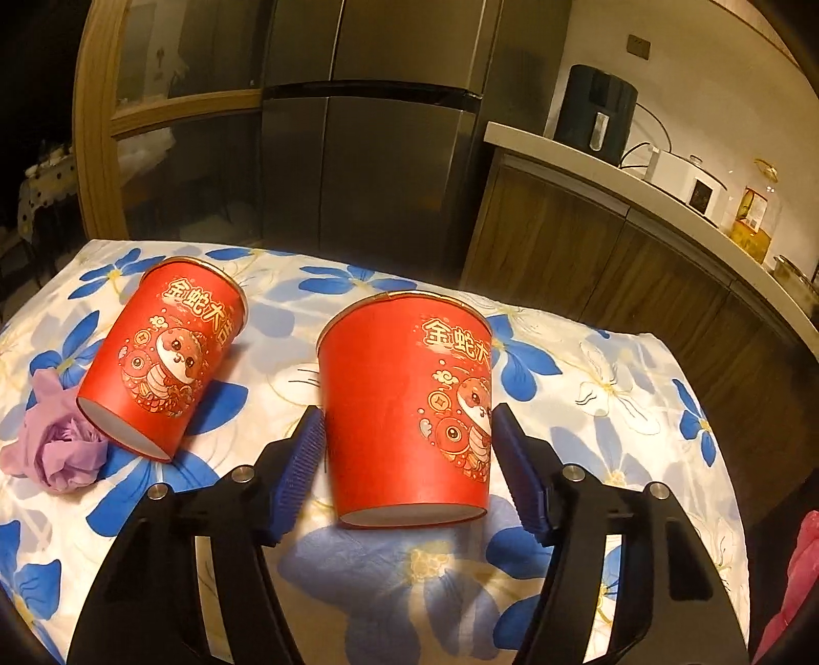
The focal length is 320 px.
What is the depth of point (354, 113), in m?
0.57
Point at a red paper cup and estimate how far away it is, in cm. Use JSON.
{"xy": [405, 375], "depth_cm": 10.4}
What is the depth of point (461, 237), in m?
0.72
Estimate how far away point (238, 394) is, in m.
0.14
